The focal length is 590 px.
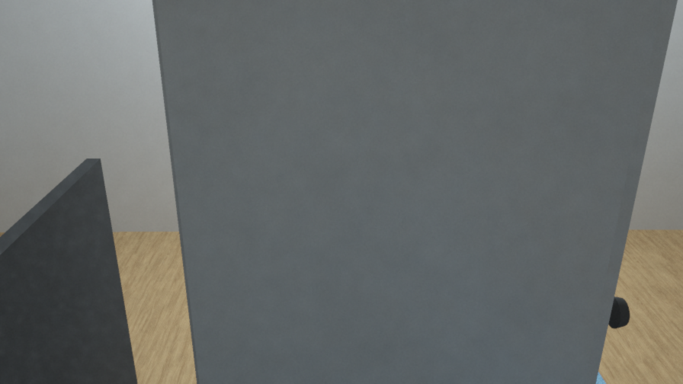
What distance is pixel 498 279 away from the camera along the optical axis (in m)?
0.444

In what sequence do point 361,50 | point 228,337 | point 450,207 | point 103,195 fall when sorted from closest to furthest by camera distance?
point 361,50, point 450,207, point 228,337, point 103,195

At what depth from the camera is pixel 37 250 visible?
67.3 cm

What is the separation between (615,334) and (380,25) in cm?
254.7

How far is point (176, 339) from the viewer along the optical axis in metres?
2.487

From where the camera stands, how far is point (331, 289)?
43.8cm

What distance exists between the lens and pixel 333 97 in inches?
15.05

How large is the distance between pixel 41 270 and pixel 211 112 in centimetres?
42.2

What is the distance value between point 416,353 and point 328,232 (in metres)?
0.128

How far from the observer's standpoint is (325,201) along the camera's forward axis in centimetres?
41.0

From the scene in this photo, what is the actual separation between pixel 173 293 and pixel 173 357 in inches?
19.04

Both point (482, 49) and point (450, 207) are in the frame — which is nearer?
point (482, 49)

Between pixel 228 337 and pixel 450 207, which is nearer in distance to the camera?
pixel 450 207

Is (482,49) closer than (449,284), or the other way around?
(482,49)

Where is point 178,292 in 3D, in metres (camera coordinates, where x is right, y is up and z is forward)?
(-0.772, -0.479, 2.815)

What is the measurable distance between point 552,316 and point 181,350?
2191mm

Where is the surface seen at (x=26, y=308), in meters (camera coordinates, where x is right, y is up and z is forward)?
(-0.343, -0.127, 0.646)

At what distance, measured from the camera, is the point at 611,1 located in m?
0.369

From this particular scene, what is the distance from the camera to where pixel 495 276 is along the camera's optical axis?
1.453 feet

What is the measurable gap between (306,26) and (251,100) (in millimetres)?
59

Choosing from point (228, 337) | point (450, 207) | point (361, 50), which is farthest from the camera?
point (228, 337)

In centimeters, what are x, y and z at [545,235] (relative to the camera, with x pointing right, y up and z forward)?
(14.8, -3.2, 43.2)

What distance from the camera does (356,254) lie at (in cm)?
42.8
